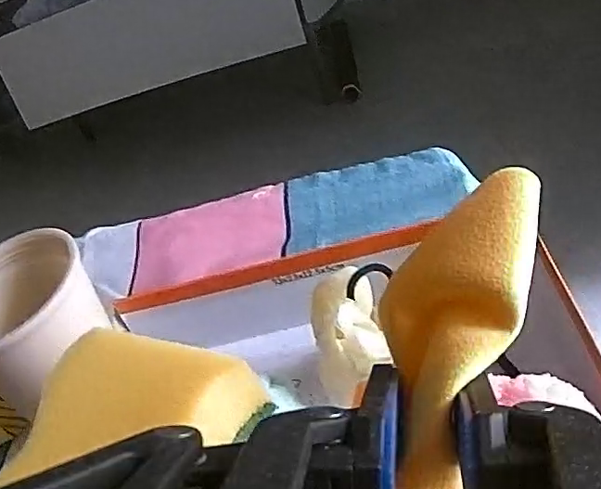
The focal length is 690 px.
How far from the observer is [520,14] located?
1.288 metres

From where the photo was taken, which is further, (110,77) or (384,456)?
(110,77)

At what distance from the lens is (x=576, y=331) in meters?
0.245

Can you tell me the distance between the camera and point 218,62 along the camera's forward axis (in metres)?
1.097

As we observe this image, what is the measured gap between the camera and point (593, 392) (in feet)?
0.747

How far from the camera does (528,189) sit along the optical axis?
0.384 ft

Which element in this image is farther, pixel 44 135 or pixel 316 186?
pixel 44 135

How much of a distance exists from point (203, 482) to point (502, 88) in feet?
3.689

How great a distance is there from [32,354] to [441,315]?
20.7cm

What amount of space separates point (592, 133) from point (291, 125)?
0.521m

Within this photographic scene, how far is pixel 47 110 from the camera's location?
1143mm

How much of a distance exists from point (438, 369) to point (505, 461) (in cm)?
2.7

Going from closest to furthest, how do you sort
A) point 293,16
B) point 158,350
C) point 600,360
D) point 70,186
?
point 158,350 → point 600,360 → point 293,16 → point 70,186

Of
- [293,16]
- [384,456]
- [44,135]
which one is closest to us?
[384,456]

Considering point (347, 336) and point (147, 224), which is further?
point (147, 224)

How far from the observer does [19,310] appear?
32.5 cm

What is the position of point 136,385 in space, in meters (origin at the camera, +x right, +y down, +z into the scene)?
(-0.044, 0.037, 0.178)

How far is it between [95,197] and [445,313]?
1.206 m

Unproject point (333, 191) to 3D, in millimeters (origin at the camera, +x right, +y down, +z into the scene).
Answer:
(20, -32, 423)

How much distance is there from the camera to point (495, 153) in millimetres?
986

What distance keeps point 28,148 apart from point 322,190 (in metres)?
1.246

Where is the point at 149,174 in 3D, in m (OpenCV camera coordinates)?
(-0.278, -0.124, 1.247)

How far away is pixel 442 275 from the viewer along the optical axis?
0.390 ft
